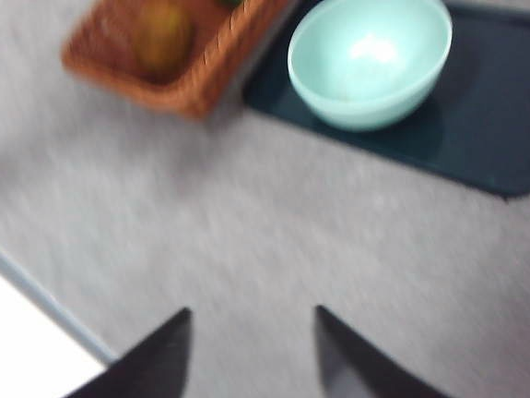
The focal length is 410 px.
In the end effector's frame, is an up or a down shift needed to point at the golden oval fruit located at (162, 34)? You'd move up.
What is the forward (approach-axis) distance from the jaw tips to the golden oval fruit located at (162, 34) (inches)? Approximately 13.6 inches.
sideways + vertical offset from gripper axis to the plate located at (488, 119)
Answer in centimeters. The gripper should go 18.1 centimeters right and 2.8 centimeters up.
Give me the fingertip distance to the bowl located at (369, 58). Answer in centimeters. Close to 31.9 centimeters.
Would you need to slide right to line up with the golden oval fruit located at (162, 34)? Nope.
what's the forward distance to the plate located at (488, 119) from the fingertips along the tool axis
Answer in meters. Still 0.222 meters.
